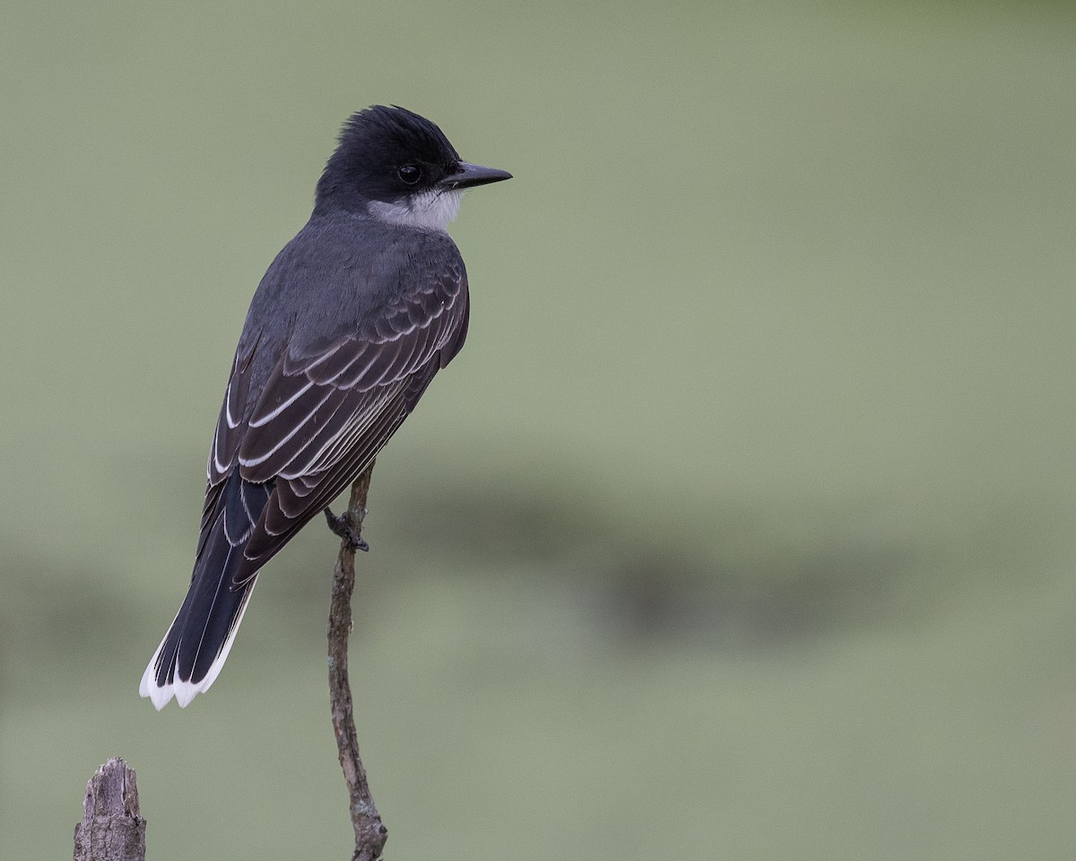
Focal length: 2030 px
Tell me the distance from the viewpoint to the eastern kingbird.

54.1 centimeters

